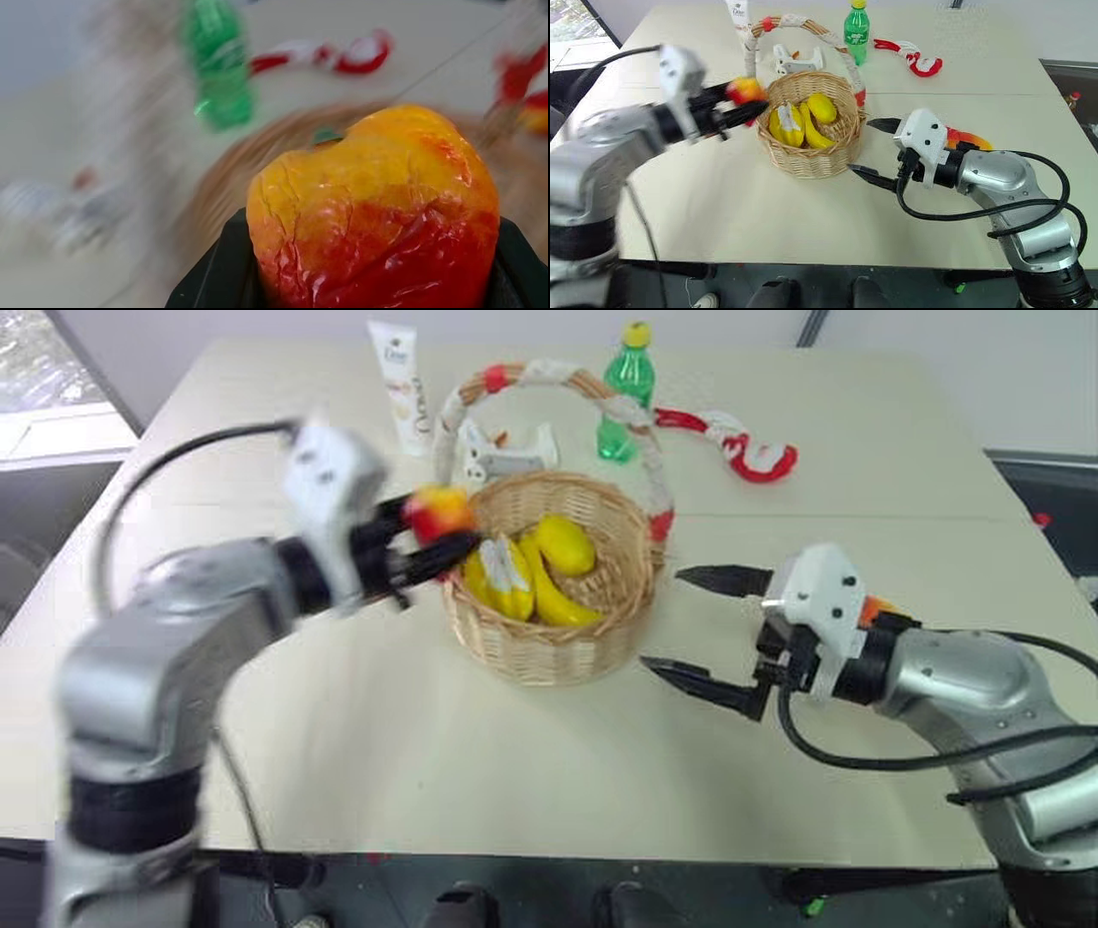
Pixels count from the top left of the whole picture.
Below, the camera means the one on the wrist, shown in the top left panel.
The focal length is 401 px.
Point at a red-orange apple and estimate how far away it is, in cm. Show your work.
Position in the image: (375, 263)
Edges: (259, 264), (490, 264)
Size in pixels = 490 - 259 = 231 px
True size ≈ 4.0 cm
Depth = focal length * true size / size in pixels = 401 * 4.0 / 231 = 6.9 cm
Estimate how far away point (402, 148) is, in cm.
7.1
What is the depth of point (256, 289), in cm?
7.0
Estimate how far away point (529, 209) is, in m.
0.227
